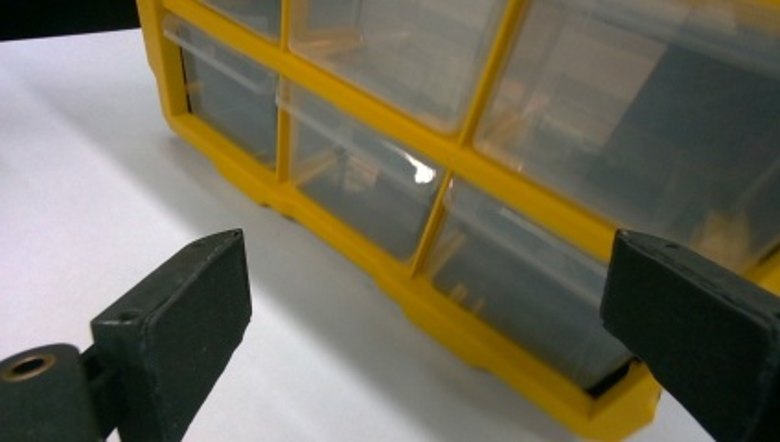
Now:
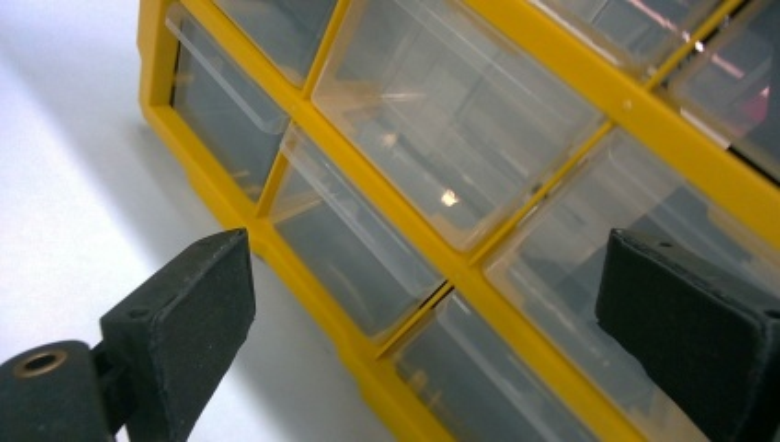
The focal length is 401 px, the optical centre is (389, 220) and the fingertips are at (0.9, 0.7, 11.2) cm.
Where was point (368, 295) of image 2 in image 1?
[390, 221]
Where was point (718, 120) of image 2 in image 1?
out of view
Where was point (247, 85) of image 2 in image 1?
[236, 58]
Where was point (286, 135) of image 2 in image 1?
[278, 91]
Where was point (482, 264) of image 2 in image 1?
[472, 139]
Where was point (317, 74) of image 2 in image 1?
[288, 25]
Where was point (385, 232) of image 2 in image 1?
[380, 145]
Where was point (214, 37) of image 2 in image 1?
[203, 30]
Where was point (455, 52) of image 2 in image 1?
out of view
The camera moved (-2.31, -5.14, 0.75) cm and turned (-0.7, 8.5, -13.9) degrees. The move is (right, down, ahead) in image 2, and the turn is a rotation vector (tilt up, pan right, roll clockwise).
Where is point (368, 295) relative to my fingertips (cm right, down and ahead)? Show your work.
Same point in image 1: (390, 221)
Lens distortion: small
With the camera's turn undone = (390, 221) rotated by (0.7, -8.5, 13.9) degrees = (331, 209)
Disparity in y = 209 - 295 = -86 px
Pixels from centre = 209 - 220 = -11 px
Depth = (focal length * move down - pixels from centre * move ahead) / disparity = (401 * (-5.14) - (-11) * 0.75) / (-86) = (-2061.14 - (-8.25)) / (-86) = -2052.89 / (-86) = 23.9 cm
Right of the camera = (x - centre x) * depth / focal length = (368 - 389) * 23.9 / 401 = -1.3 cm
Down from the camera = (y - centre y) * depth / focal length = (295 - 220) * 23.9 / 401 = 4.5 cm
From the fingertips = (right, down, depth) - fingertips = (-1.3, 4.5, 23.9) - (0.9, 0.7, 11.2) = (-2.2, 3.8, 12.7) cm
Is that point where the fingertips would close? no
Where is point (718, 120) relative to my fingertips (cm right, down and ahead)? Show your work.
Same point in image 1: out of view, so can't triangulate
Estimated depth: about 12.1 cm
Right of the camera = (x - centre x) * depth / focal length = (718 - 389) * 12.1 / 401 = 9.9 cm
Down from the camera = (y - centre y) * depth / focal length = (120 - 220) * 12.1 / 401 = -3.0 cm
From the fingertips = (right, down, depth) - fingertips = (9.9, -3.0, 12.1) - (0.9, 0.7, 11.2) = (9.0, -3.7, 0.9) cm
Is that point where the fingertips would close? no
